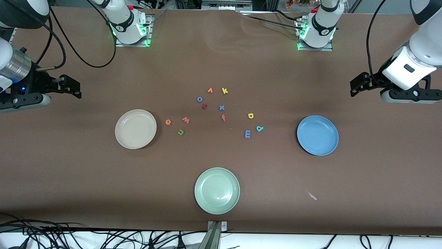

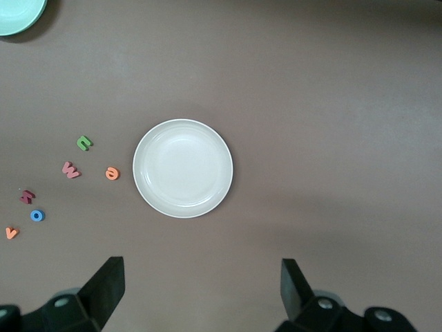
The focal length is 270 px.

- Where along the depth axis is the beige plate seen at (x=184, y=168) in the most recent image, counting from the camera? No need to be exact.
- 0.55 m
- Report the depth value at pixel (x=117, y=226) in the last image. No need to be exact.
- 0.58 m
